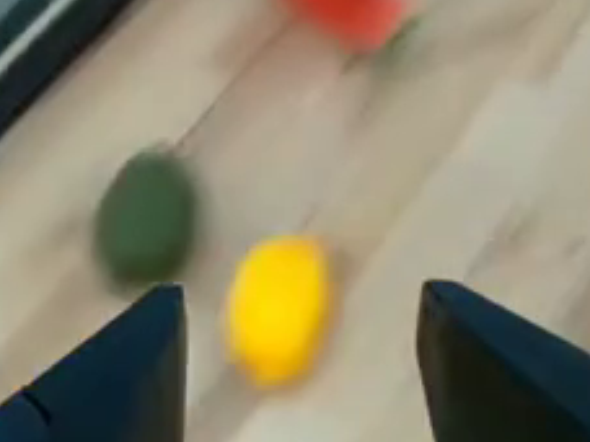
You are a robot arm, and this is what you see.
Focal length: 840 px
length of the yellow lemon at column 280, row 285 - 0.069 m.
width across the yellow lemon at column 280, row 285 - 0.046 m.
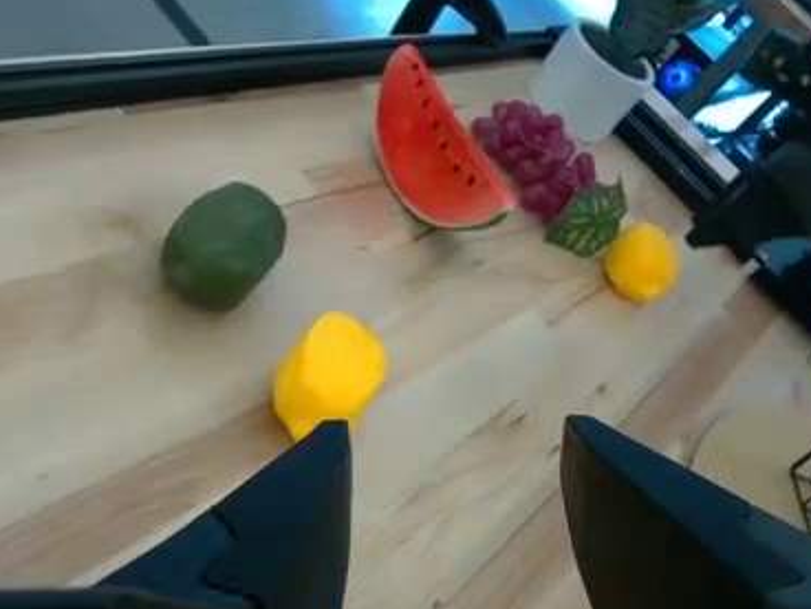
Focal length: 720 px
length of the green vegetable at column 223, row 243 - 0.066 m.
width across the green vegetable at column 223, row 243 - 0.046 m.
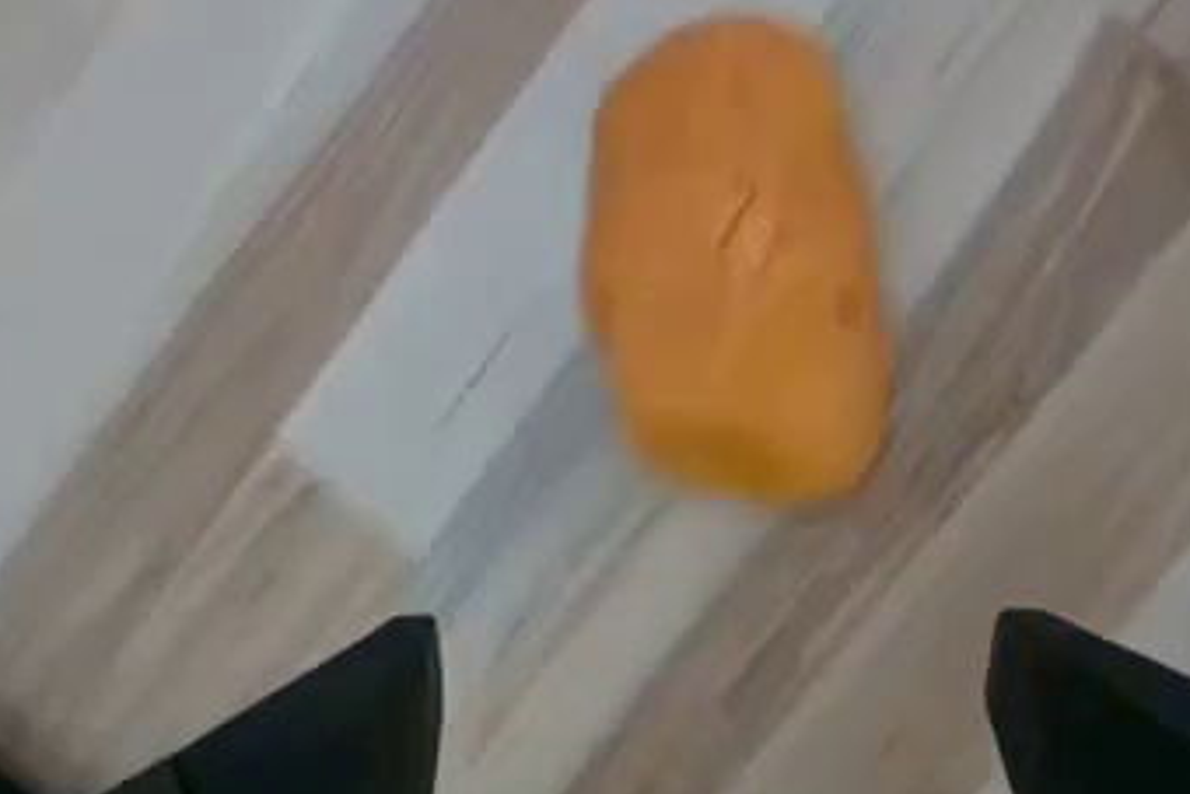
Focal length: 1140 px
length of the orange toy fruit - 0.089 m.
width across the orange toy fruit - 0.053 m.
